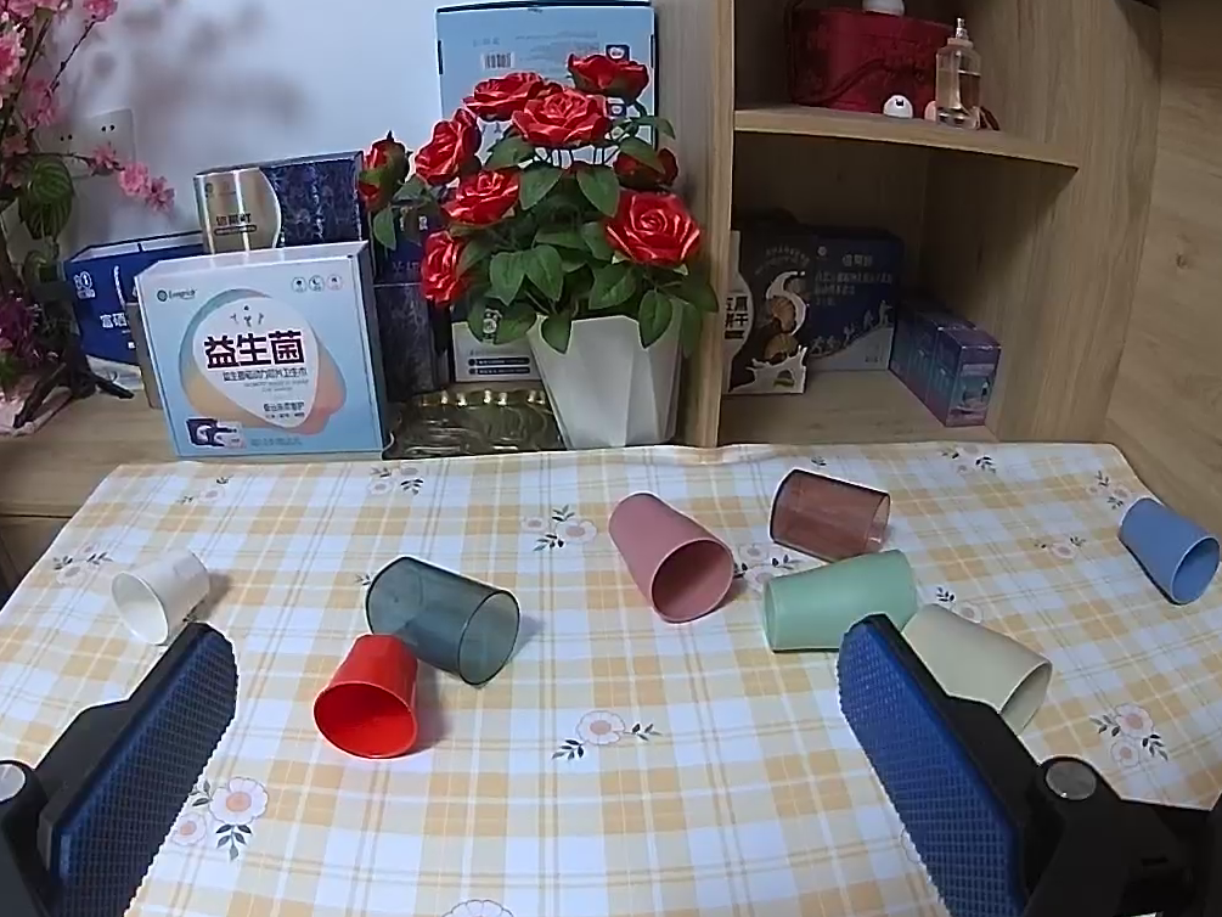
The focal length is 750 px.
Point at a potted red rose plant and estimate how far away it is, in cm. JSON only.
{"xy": [568, 246], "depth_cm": 62.6}
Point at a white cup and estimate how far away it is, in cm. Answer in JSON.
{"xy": [156, 597], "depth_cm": 51.4}
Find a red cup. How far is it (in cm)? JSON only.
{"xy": [365, 713], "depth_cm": 45.8}
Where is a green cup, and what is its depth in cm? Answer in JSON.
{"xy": [811, 608], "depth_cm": 48.8}
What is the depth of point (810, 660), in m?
0.503
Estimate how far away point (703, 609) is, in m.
0.556
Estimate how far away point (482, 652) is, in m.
0.492
